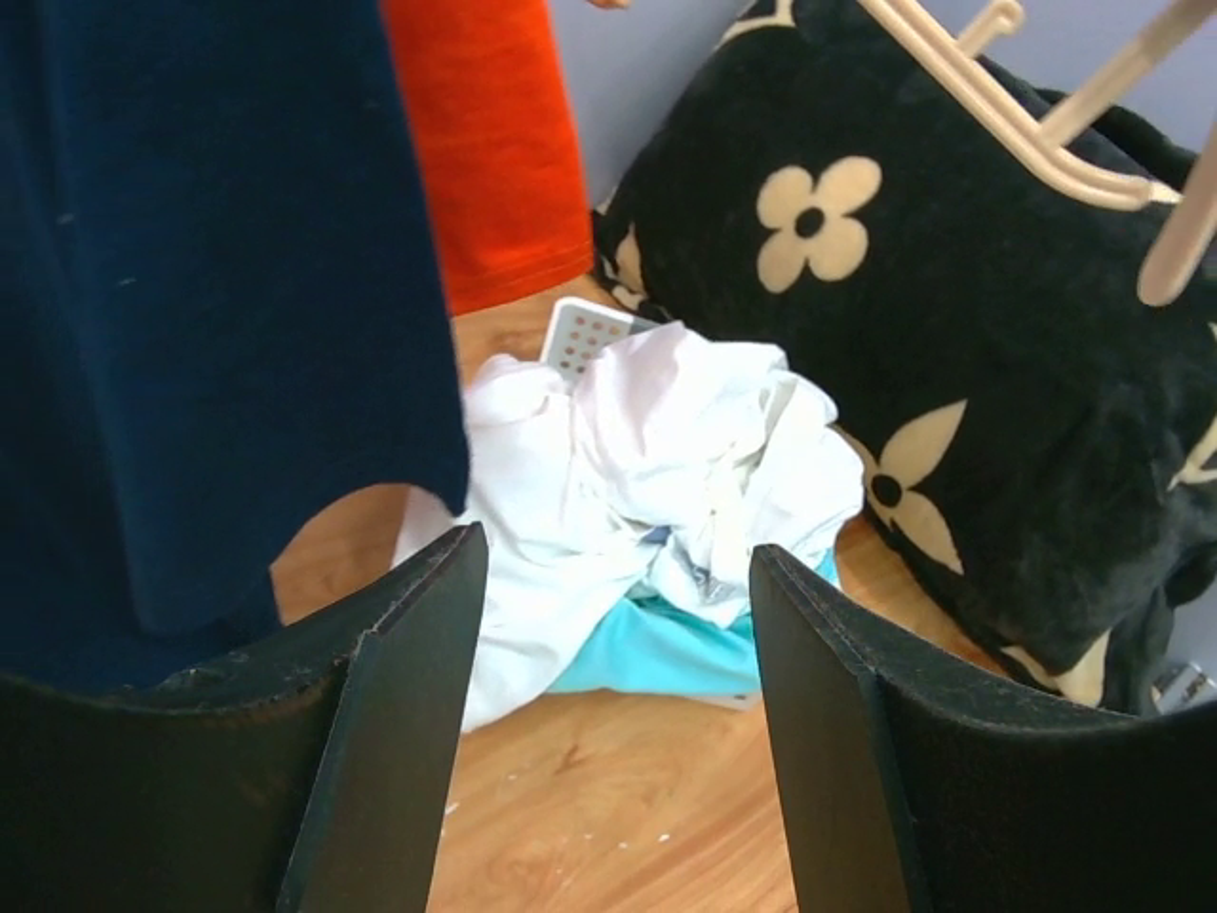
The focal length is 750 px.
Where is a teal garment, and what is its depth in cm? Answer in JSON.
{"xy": [649, 647], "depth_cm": 41.0}
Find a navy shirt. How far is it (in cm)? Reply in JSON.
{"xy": [225, 337], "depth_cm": 18.8}
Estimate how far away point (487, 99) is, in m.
0.198
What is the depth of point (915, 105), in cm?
55.7
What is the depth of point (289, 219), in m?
0.174
